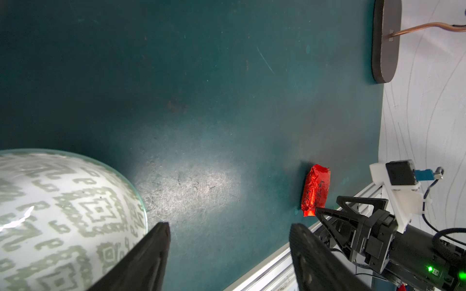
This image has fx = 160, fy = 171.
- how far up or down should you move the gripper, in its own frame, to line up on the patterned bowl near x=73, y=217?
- 1.0 in down
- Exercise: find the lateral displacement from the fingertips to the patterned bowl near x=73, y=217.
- 5.1 in left
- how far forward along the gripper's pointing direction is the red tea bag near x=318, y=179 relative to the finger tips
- about 6.8 in
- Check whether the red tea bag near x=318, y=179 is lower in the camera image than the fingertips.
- no
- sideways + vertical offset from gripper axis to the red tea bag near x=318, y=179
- 6.3 in right / 4.1 in down
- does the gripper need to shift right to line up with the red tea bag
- yes
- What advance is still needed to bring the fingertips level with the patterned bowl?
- about 1.2 in
